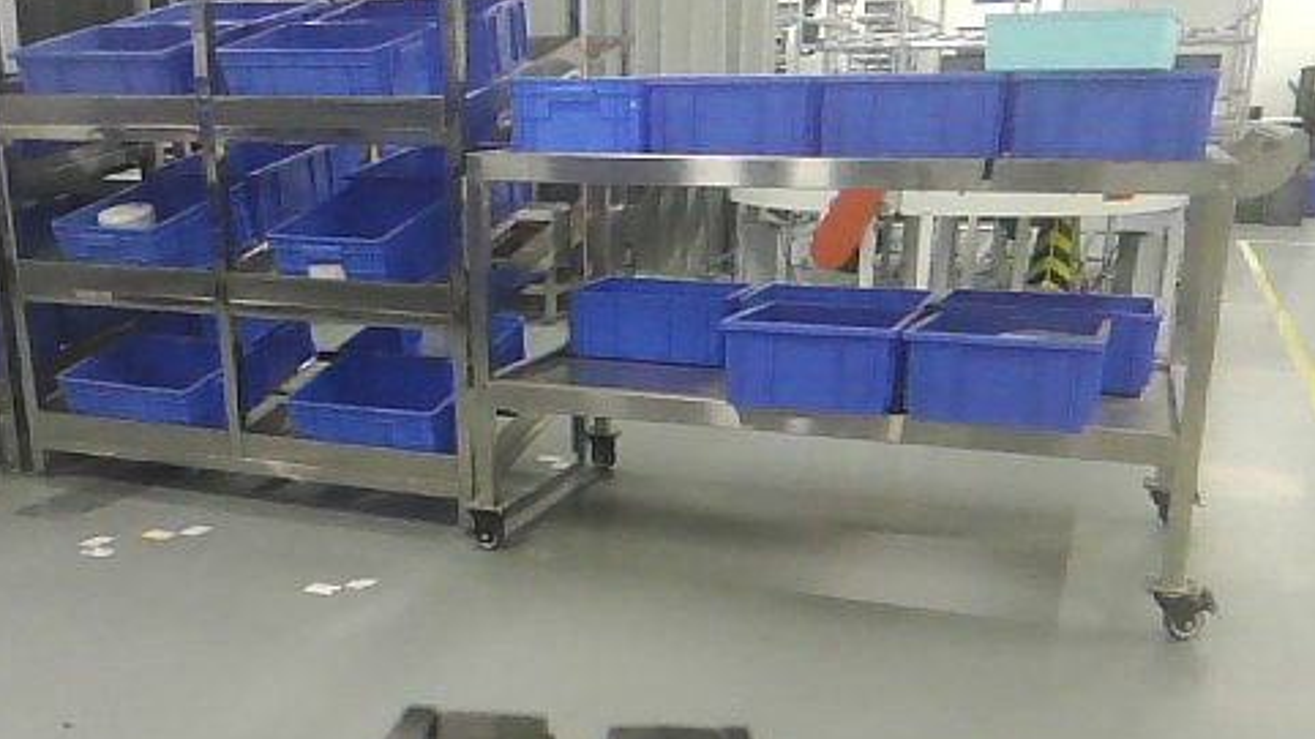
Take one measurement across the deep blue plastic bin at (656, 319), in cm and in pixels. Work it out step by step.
Actual span ~ 17.4 cm
Edge pixels: (654, 362), (659, 280)
Span in pixels = sqrt((659 - 654)**2 + (362 - 280)**2) = 82 px
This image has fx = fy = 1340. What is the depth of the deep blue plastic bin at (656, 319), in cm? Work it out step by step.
Depth = focal length * actual span / span in pixels = 1340 * 17.4 / 82 = 284.3 cm
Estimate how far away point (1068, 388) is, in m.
2.369
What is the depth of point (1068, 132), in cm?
229.9
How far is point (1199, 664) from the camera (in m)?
2.343
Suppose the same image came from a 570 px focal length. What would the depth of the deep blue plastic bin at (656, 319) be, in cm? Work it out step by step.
Depth = focal length * actual span / span in pixels = 570 * 17.4 / 82 = 121.0 cm
